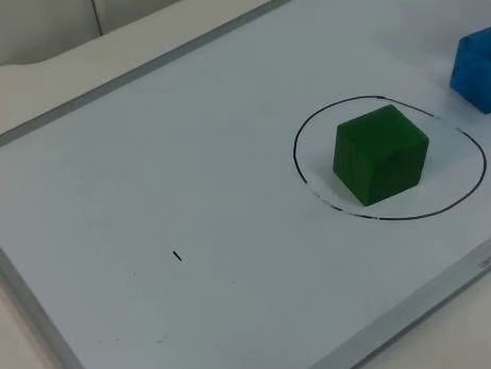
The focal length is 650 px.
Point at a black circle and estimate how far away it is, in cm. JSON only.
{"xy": [369, 97], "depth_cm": 60.4}
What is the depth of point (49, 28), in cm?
73.4
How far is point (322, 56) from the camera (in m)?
0.653
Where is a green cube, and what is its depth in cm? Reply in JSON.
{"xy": [381, 148], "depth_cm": 48.6}
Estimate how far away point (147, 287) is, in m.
0.489
